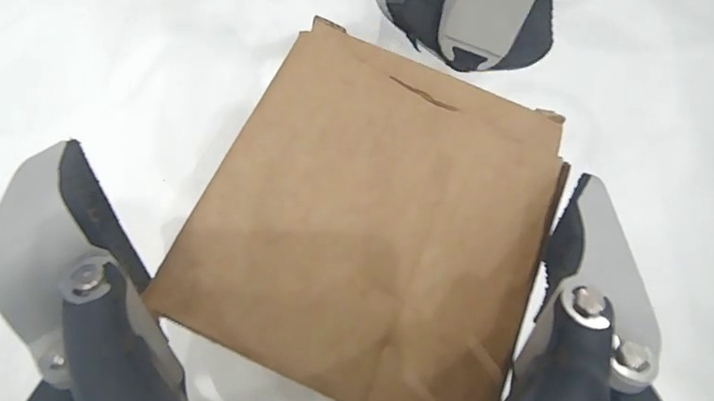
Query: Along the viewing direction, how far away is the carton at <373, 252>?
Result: approximately 10.3 centimetres
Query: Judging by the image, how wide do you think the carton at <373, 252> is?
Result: approximately 8.0 centimetres
